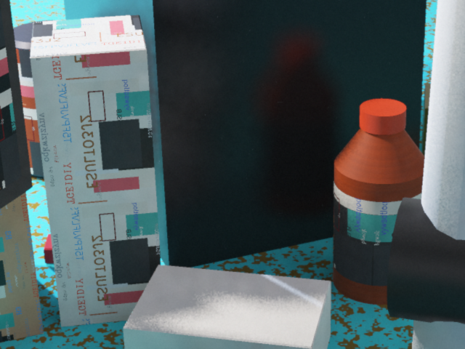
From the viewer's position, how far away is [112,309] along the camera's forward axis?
736mm

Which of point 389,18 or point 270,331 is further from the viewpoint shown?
point 389,18

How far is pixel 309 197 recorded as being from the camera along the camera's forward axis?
81.4cm

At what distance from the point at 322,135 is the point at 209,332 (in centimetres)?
20.4

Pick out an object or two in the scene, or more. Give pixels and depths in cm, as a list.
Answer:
- bottle [372, 198]: 71.7 cm

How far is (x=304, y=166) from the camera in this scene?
2.628ft

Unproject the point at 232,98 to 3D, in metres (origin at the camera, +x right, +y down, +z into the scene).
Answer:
(0.000, -0.052, 0.758)

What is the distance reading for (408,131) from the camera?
82.1 cm

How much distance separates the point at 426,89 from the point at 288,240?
0.698 ft

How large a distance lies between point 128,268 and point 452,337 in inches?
9.47

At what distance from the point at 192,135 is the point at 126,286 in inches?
4.45

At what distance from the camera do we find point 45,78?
66.0 centimetres

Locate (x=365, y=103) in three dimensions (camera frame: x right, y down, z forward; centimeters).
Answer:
(8.7, -4.7, 72.8)

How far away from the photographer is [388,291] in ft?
1.832

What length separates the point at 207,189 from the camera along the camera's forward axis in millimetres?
781

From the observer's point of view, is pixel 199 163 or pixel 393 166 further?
pixel 199 163

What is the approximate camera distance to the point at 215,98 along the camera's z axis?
753 mm

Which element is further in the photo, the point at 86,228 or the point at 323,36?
the point at 323,36
